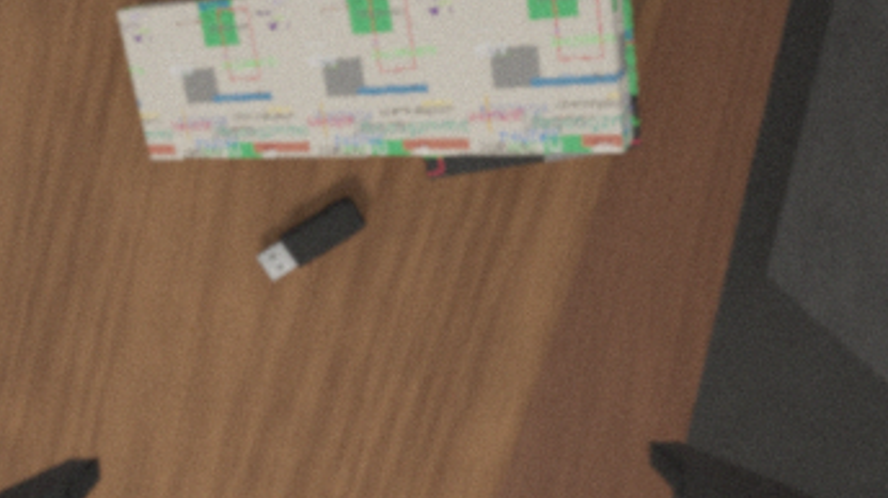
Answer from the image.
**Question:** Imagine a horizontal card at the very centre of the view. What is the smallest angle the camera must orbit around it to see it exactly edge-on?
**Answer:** 68°.

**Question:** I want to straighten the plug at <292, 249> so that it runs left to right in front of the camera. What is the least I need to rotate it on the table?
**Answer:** 31°.

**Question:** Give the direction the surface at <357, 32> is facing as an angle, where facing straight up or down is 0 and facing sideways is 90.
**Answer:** 28°.

